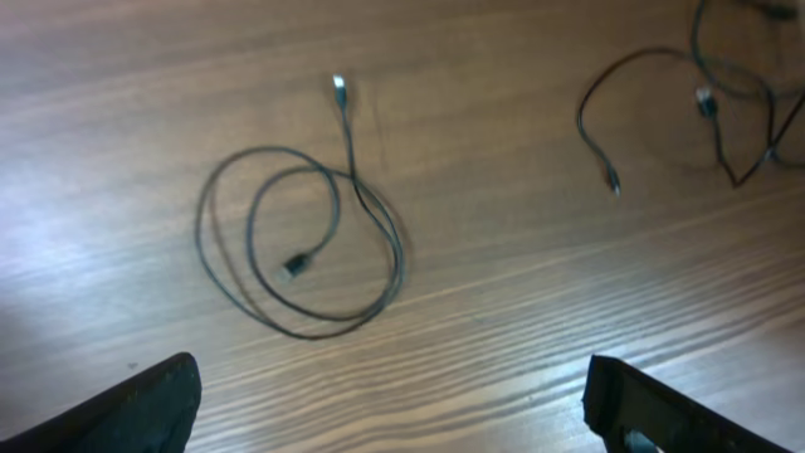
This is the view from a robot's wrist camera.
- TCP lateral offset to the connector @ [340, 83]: Left: 5.9 cm
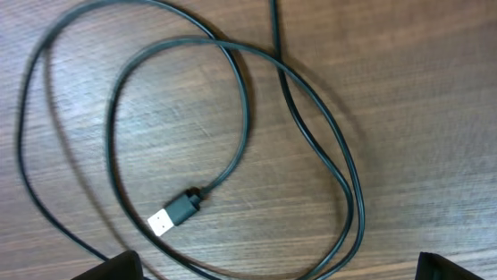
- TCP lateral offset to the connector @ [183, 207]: Left: 5.7 cm
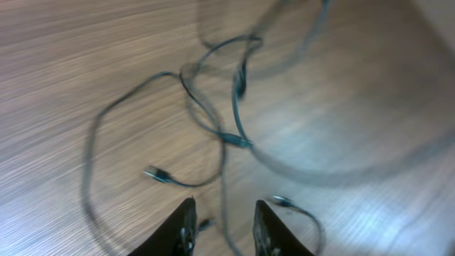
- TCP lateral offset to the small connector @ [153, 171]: Left: 9.4 cm
